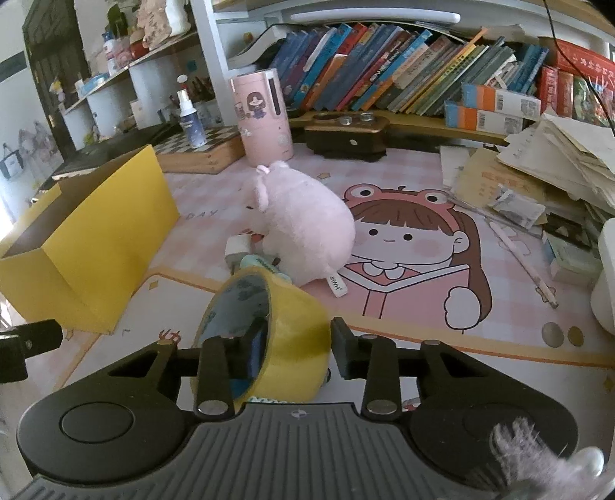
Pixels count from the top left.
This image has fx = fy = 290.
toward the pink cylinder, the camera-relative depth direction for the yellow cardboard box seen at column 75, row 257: farther
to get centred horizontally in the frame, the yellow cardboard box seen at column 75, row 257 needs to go right.
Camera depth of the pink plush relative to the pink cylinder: closer.
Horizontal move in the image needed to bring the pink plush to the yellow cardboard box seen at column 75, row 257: left.
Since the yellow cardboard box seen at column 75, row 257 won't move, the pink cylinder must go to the left in the image to meet it.
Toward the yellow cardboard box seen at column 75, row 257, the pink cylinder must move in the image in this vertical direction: down.
